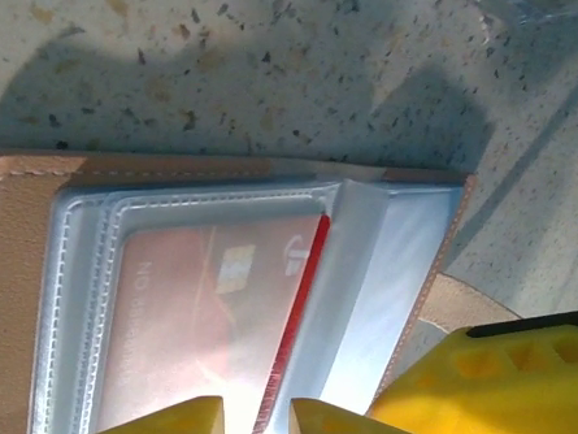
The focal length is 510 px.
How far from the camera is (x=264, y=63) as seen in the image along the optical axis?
10.0cm

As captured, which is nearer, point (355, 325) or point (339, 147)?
point (339, 147)

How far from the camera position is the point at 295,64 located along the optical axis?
10.6 cm

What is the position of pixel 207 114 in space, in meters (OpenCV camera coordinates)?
(-0.016, -0.019, 0.095)

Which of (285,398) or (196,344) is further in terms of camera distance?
(285,398)

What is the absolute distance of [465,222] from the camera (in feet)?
0.687

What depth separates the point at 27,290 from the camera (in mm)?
76

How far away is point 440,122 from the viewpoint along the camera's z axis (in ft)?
0.524

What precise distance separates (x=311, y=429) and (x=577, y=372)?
7.6 cm

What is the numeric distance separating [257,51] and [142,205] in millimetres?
38

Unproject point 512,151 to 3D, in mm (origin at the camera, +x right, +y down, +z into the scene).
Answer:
(89, -26, 211)

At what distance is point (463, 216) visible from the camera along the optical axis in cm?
20.5

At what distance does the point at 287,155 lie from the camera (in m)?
0.116

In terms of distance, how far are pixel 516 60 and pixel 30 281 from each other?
6.56 inches

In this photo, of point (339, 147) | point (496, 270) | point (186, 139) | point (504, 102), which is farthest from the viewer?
point (496, 270)

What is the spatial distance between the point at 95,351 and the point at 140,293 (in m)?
0.013

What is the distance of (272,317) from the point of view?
120mm
